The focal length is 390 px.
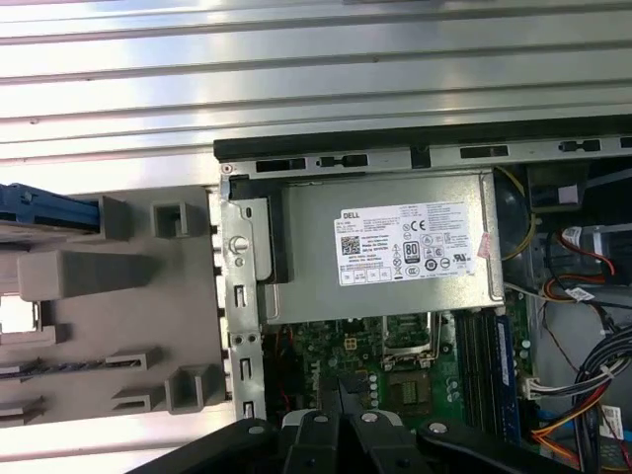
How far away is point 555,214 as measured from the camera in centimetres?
32.5

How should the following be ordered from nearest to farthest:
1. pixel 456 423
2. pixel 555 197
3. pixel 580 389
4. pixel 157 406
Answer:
pixel 456 423 < pixel 555 197 < pixel 580 389 < pixel 157 406

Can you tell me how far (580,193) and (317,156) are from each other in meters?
0.155

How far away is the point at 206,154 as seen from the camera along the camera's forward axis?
1.242ft

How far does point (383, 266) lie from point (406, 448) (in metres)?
0.130

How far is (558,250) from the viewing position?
0.321 m

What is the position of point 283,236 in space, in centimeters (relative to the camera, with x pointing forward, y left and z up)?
(20.9, 1.6, 0.3)

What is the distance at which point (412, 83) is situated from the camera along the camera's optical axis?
38.7 centimetres

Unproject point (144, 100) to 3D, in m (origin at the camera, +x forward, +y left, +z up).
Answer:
(0.379, 0.166, 0.139)

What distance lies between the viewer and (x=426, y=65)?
38.8 centimetres

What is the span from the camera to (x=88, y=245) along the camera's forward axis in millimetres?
363

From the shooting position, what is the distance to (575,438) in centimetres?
31.5

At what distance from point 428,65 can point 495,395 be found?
0.322 metres

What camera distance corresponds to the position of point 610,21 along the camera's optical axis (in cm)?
39.5

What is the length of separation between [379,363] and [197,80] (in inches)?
12.64

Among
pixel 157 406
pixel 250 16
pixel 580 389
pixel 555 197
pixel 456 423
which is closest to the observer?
pixel 456 423

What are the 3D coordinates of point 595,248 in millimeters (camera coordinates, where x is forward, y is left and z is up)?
(297, -216, -4)

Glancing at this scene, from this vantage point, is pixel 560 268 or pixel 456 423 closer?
pixel 456 423

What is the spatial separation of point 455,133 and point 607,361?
0.792 feet

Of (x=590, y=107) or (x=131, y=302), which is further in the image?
(x=590, y=107)

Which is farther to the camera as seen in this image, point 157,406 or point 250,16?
point 250,16

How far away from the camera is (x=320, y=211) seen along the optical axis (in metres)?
0.220

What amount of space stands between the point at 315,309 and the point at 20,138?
1.167 ft
